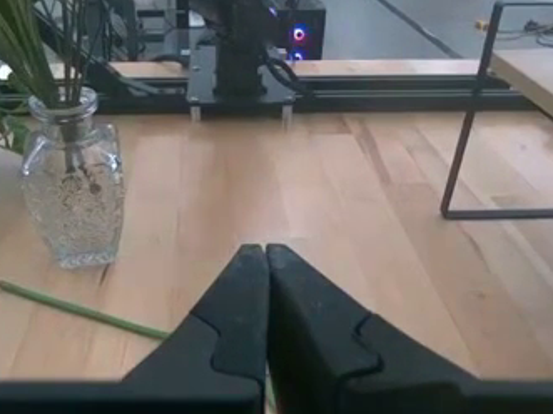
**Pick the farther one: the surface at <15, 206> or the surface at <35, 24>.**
I think the surface at <15, 206>.

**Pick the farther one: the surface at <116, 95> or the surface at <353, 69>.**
I think the surface at <353, 69>.

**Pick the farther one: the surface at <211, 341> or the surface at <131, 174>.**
I think the surface at <131, 174>.

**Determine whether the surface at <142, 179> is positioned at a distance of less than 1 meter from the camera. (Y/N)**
Y

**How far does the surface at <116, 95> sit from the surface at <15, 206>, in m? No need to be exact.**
0.21 meters or so.

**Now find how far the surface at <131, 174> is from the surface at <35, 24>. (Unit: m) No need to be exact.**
Around 0.22 meters.

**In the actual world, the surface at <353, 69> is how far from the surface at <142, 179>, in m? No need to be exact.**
Around 0.39 meters, point to point.

